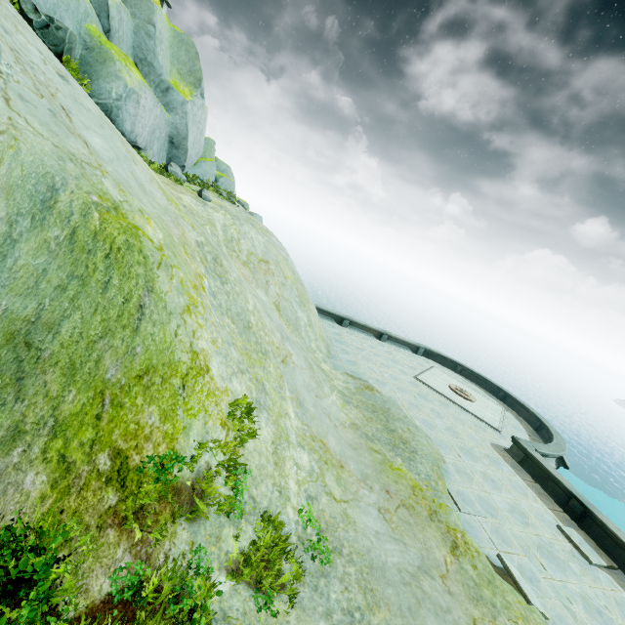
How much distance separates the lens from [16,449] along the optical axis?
3941 mm

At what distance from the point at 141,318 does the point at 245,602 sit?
4716 millimetres

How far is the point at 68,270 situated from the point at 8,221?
0.88 m

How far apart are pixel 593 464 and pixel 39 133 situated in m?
103

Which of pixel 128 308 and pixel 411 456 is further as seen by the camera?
pixel 411 456

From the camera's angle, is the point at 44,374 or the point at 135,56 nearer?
the point at 44,374

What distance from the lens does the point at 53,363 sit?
4.27 meters

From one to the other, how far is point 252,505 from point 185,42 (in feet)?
71.1

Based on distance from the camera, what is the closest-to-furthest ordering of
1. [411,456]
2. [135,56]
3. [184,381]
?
[184,381]
[411,456]
[135,56]

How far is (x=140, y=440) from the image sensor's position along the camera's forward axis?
4.84m

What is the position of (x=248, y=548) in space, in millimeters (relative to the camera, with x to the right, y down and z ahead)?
(-1108, 4086, 5414)

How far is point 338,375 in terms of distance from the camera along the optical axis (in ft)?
51.2

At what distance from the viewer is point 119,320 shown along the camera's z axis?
4.84 m

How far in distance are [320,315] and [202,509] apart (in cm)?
2054

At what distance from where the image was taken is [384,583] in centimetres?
625

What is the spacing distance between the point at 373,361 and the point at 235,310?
1384 cm

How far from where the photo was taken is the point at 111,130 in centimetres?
715

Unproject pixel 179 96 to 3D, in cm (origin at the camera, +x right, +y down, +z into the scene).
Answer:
(-693, -1125, 1625)

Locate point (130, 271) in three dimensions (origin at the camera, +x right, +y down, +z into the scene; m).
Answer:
(-2.85, -0.64, 4.90)

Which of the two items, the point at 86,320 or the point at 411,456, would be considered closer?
the point at 86,320

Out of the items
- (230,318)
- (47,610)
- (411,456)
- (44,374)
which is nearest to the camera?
(47,610)

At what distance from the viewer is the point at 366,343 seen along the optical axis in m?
24.0

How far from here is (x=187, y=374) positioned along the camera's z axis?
5.59 metres
